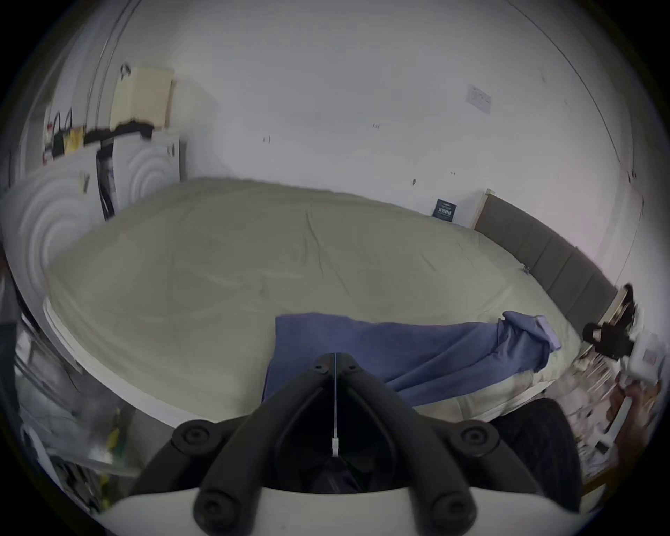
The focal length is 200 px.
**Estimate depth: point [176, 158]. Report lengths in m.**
Roughly 0.866 m from the viewpoint.

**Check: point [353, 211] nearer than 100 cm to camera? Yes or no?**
Yes

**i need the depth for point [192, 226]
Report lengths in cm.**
48.0 cm.

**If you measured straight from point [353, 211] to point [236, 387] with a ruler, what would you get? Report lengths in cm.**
I get 78.6 cm.

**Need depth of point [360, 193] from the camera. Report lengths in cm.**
Looks like 122.1 cm.

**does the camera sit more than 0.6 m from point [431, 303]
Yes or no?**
No

